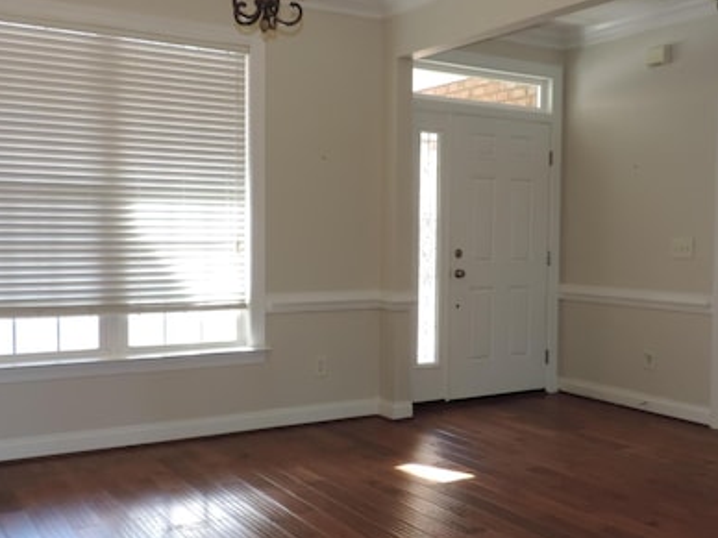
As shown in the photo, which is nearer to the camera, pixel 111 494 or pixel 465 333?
pixel 111 494

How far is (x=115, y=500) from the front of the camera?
3.83m

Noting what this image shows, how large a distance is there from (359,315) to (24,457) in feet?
7.17

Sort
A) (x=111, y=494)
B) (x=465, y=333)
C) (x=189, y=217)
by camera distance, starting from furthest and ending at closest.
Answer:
(x=465, y=333), (x=189, y=217), (x=111, y=494)

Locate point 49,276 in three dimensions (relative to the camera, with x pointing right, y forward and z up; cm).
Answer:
(-167, 444, -4)

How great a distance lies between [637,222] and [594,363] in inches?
44.6

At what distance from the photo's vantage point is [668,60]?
5534 mm

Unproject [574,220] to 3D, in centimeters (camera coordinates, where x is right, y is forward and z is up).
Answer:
(171, 626, 38)

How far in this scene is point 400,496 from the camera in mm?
3848

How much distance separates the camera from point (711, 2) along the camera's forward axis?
5.18 metres

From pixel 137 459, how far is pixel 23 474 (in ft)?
1.89

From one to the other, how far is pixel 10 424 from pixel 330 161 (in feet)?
7.97

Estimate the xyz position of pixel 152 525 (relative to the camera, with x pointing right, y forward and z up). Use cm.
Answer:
(-88, 349, -111)

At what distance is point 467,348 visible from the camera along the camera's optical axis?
19.5ft

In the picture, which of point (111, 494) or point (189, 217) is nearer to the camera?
point (111, 494)

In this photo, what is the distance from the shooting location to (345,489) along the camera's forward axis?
3956mm

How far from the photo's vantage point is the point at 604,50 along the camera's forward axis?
238 inches

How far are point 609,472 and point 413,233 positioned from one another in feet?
6.79

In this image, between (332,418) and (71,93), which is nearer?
(71,93)

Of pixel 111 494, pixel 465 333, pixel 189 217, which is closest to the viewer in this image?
pixel 111 494

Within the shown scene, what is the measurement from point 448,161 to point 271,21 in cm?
311

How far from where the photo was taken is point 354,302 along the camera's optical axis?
5399 millimetres

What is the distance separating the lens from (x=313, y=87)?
5189mm
